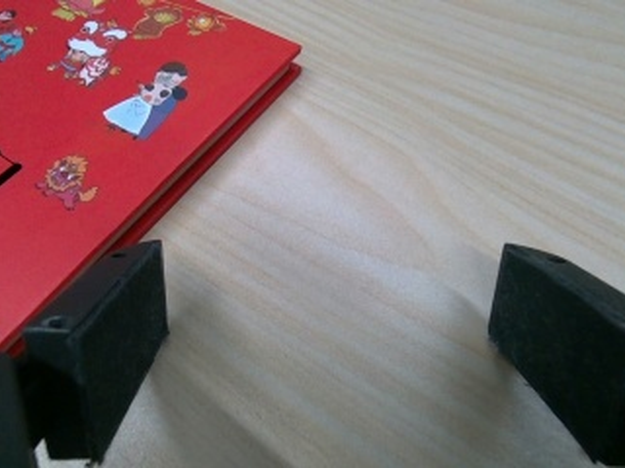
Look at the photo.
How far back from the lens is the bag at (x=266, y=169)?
Not found
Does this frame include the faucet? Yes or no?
No
Where along the depth axis is point (x=16, y=22), counting from the camera?
5.3 inches
